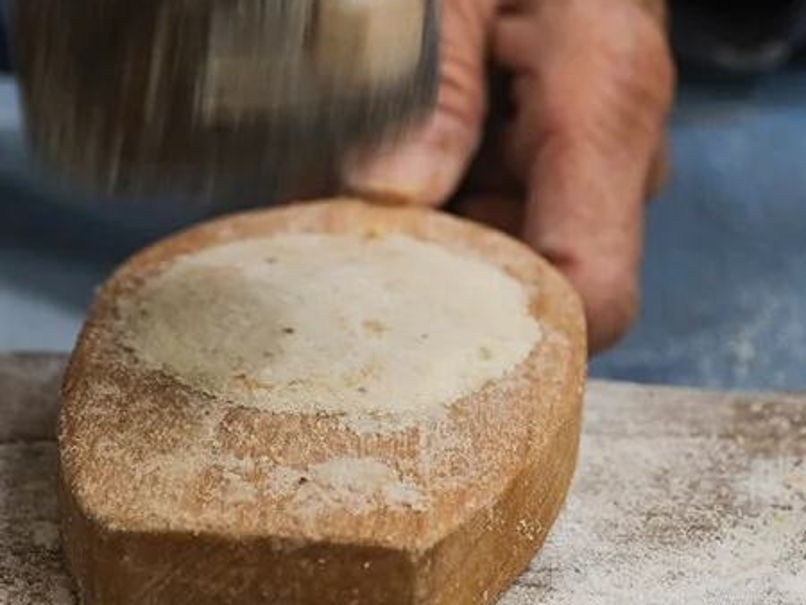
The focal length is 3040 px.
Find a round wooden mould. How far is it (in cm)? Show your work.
Location: (325, 446)
Endpoints: (63, 502), (583, 351)
Size in pixels = √((583 − 63)² + (502 − 351)²) = 541 px
Real size ≈ 9.0 cm
Depth = focal length × real size ÷ size in pixels = 3040 × 9.0 ÷ 541 = 50.6 cm
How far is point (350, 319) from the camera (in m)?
0.531
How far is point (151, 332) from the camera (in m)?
0.532
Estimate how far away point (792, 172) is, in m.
0.669
